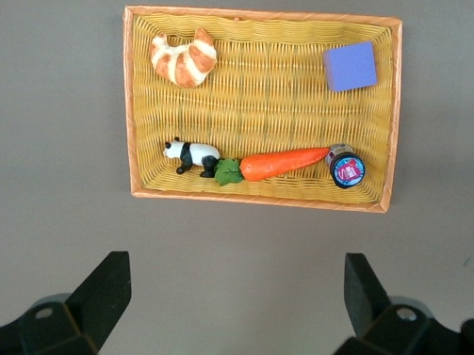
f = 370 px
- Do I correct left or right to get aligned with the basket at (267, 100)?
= right
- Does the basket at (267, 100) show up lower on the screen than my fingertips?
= no
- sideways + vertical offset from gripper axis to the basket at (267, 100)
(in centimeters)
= right: 2.0, then up: 8.3
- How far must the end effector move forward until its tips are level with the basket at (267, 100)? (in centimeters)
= 43.1
